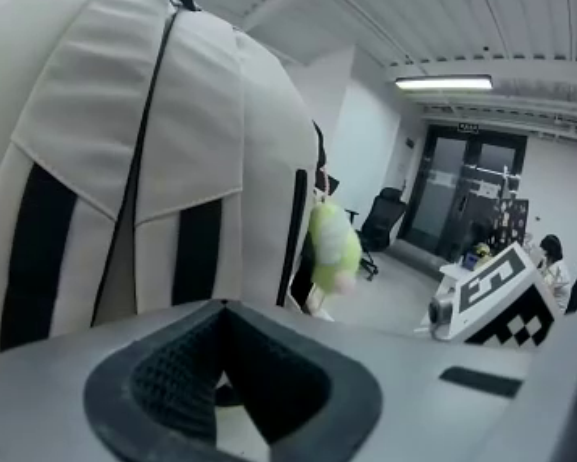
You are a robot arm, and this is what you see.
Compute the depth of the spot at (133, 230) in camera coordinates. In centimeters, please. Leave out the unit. 11.5
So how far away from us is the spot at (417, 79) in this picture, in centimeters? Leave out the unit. 259.5
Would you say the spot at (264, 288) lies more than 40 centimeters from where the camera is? No.
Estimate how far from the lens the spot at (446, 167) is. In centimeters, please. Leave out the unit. 440.4
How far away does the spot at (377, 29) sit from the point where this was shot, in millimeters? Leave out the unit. 2401
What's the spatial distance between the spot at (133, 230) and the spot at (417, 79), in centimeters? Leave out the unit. 349.3
